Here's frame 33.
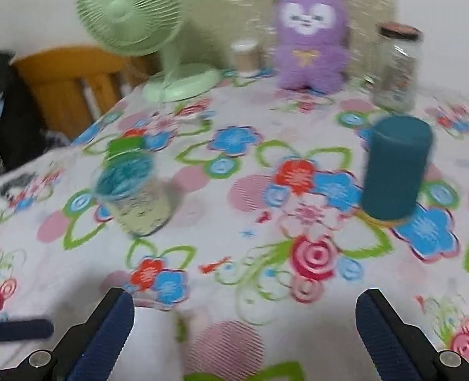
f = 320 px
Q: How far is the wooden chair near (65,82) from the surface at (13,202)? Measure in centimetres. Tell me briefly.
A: Straight line: 58.4 centimetres.
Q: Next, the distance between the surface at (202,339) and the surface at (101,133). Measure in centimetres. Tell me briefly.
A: They're about 44.8 centimetres apart.
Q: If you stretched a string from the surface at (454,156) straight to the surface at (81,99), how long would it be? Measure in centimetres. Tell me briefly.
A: It's about 98.8 centimetres.
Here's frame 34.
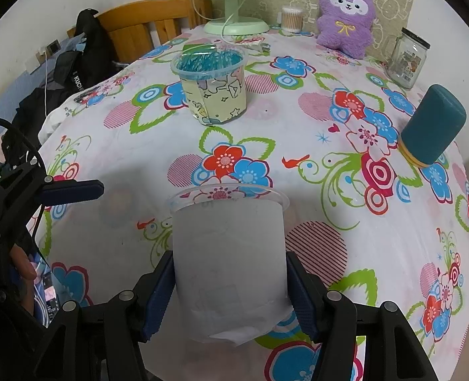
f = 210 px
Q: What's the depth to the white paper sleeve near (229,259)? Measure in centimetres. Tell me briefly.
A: Approximately 8.6 centimetres.
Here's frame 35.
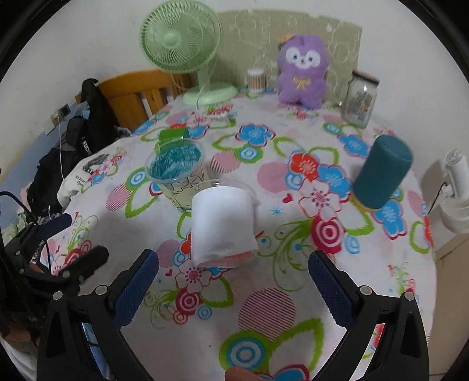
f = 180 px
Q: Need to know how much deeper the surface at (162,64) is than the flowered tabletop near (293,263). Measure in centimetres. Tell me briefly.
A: Depth difference is 15.8 centimetres.
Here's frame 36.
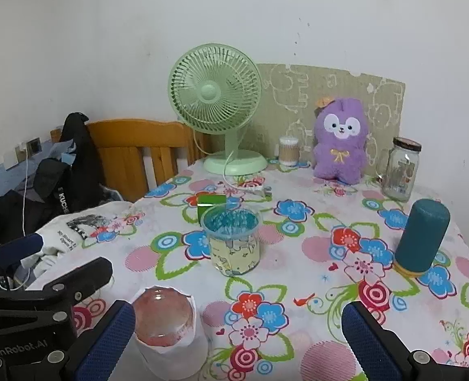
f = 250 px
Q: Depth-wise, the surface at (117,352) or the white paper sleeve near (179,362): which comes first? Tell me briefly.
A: The surface at (117,352), by the look of it.
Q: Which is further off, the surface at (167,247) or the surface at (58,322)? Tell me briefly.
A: My answer is the surface at (167,247).
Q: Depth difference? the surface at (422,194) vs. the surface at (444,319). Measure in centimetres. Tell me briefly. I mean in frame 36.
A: 33.3 centimetres farther.
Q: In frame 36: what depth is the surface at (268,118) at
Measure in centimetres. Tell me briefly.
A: Maybe 70.8 centimetres.
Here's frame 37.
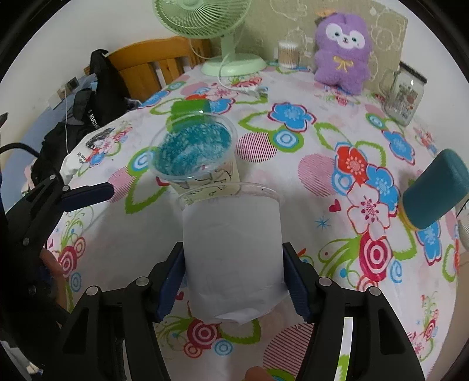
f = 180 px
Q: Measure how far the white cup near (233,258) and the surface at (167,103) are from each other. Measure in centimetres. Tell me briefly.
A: That's roughly 35.4 centimetres.
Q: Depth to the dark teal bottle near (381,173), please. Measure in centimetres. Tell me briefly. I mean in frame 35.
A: I'd estimate 16.3 centimetres.
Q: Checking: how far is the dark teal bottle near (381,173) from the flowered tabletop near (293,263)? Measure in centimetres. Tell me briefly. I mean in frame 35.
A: About 15.5 centimetres, straight-line.
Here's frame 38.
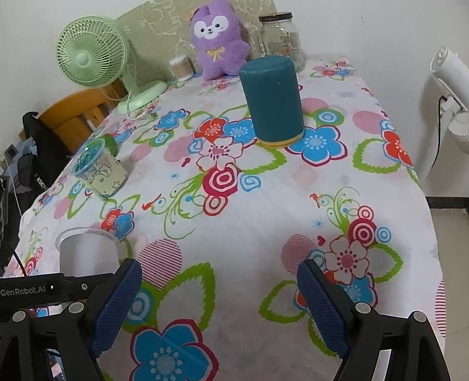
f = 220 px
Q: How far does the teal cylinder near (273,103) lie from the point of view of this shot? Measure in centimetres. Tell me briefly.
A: Somewhere near 23.2 centimetres.
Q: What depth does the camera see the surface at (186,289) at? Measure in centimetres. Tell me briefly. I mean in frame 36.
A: 29.4 centimetres or so.
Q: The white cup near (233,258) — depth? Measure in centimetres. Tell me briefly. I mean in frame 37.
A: The white cup near (233,258) sits about 8.9 centimetres away.
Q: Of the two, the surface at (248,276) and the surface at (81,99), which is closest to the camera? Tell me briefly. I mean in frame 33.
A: It looks like the surface at (248,276) is nearer.
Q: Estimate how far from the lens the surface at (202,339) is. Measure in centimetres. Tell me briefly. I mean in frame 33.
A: Close to 24.5 centimetres.
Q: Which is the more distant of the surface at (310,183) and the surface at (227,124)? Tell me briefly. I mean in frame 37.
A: The more distant is the surface at (310,183).
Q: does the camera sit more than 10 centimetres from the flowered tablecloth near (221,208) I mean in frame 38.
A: yes
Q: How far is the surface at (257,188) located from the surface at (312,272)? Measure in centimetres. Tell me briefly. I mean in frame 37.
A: roughly 11.0 centimetres
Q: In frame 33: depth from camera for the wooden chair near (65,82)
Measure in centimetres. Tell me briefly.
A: Around 86.7 centimetres.
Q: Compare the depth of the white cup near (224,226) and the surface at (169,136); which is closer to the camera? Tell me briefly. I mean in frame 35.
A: The white cup near (224,226) is in front.
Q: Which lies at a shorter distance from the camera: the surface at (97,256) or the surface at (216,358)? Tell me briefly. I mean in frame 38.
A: The surface at (216,358) is the nearer one.
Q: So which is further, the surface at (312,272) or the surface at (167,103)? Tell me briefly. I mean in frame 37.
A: The farther one is the surface at (167,103).
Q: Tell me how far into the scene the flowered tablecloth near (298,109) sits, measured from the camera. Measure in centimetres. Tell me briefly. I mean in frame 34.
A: It's roughly 23.1 centimetres from the lens.
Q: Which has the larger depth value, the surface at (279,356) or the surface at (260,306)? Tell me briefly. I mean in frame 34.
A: The surface at (279,356) sits farther back.
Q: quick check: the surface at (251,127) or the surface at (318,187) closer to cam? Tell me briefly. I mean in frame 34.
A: The surface at (318,187) is closer to the camera.
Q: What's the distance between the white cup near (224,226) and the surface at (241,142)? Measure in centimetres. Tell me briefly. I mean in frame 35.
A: They're about 21.5 centimetres apart.
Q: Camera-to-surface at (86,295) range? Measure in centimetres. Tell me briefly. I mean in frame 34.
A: The camera is 12.7 centimetres from the surface at (86,295).
